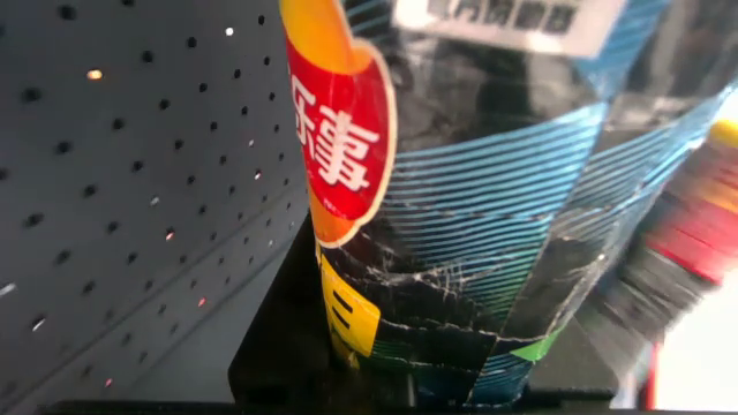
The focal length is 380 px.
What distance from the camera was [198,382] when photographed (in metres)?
0.281

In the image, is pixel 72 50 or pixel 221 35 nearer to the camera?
pixel 72 50

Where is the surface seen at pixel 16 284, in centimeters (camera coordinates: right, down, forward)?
(-16.2, 3.3, 17.2)

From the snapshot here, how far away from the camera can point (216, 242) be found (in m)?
0.269

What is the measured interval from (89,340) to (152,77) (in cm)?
15.3

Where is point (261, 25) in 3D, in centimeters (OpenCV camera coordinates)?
(-6.6, -11.4, 23.0)

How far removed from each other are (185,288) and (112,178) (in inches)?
3.89

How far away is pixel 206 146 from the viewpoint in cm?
23.1

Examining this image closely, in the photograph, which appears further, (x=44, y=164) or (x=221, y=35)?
(x=221, y=35)

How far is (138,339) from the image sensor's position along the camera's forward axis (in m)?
0.242

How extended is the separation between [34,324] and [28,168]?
8.2cm

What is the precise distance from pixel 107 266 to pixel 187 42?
0.426 ft

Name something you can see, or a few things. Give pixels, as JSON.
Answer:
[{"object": "held can", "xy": [462, 208]}]

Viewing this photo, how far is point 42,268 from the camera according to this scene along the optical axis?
0.178 m

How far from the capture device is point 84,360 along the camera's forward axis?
8.54 inches

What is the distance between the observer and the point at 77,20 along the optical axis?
0.501 feet

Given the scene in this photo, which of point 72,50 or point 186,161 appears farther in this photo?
point 186,161

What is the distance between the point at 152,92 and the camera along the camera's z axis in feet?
0.623
